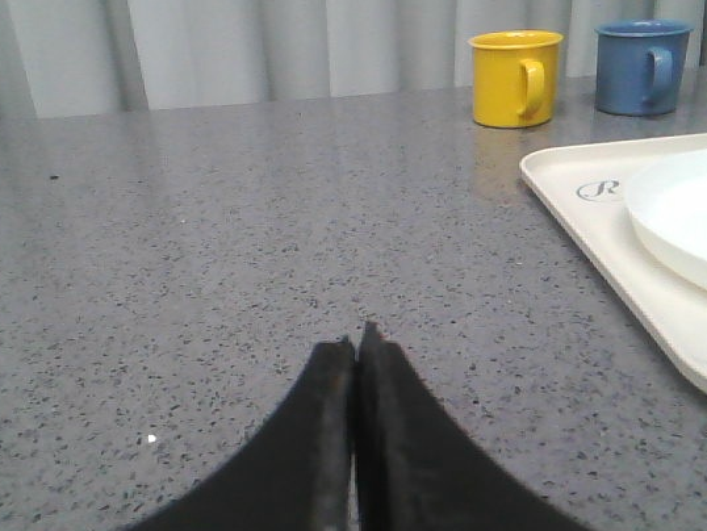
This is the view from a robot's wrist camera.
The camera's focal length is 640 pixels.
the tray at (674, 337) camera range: 26.0 cm.
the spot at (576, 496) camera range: 19.5 cm.
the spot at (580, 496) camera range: 19.5 cm.
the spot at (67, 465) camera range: 22.3 cm.
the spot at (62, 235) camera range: 40.6 cm.
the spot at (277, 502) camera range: 6.5 cm.
